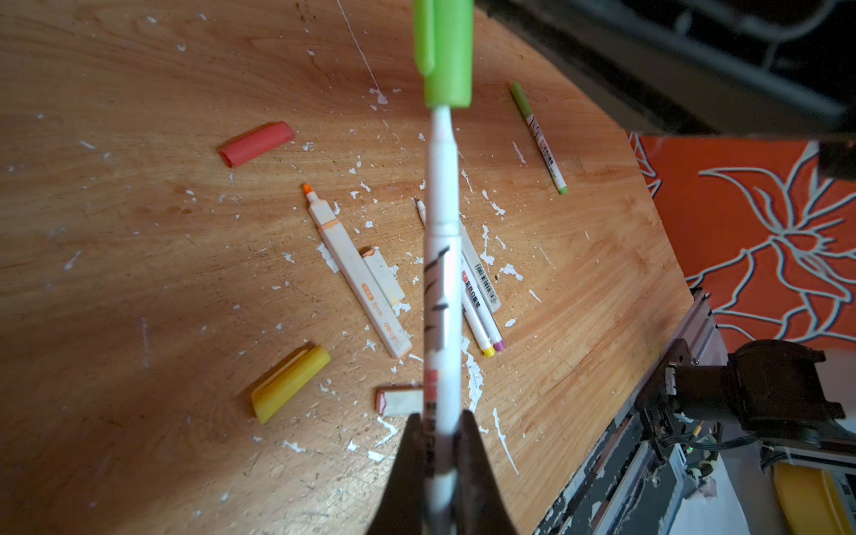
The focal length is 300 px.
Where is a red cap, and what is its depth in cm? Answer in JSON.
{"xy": [263, 140], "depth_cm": 18.0}
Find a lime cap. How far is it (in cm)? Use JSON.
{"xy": [453, 21], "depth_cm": 6.8}
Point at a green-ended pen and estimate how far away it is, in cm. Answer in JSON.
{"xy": [518, 93], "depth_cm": 37.1}
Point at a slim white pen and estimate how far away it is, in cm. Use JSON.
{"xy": [441, 415], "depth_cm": 7.4}
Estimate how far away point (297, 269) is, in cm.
18.1
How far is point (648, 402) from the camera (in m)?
0.363
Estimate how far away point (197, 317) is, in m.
0.149
